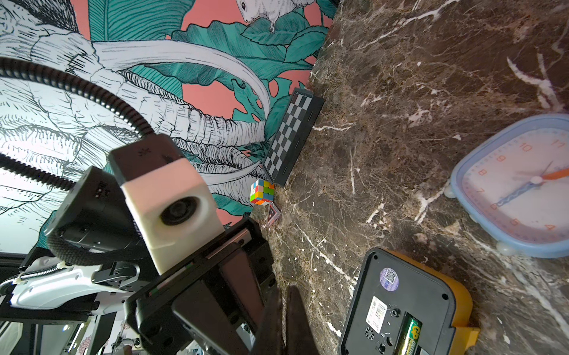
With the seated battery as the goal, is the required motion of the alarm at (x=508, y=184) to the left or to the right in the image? Left.
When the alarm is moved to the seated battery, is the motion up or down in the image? Down.
